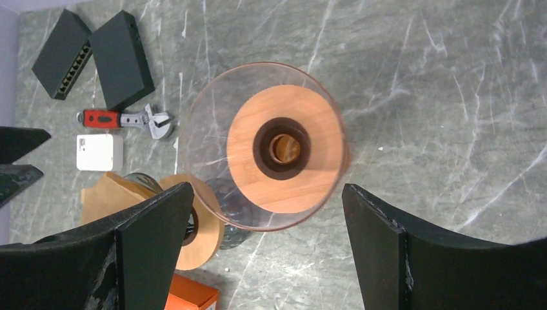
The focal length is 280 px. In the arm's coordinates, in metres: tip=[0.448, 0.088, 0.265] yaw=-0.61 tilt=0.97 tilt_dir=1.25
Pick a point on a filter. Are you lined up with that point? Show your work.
Filter: at (262, 137)
Going straight down, the gripper lands at: (321, 179)
Gap right in the picture ≈ -0.057 m
Gap up in the picture ≈ 0.040 m
Picture right, in the arm's axes = (cos(yaw), sin(yaw)) = (cos(-0.61), sin(-0.61)) = (0.820, -0.573)
Picture up, in the arm's axes = (-sin(yaw), cos(yaw)) = (0.573, 0.820)
Move = gap right × picture right + gap up × picture up = -0.057 × (0.820, -0.573) + 0.040 × (0.573, 0.820) = (-0.024, 0.065) m
Target = tip + move = (0.448, 0.088) + (-0.024, 0.065) = (0.424, 0.153) m
Length of the move = √((-0.024)² + 0.065²) = 0.069 m
Lined up (within 0.02 m)? 0.069 ≥ 0.02, so no
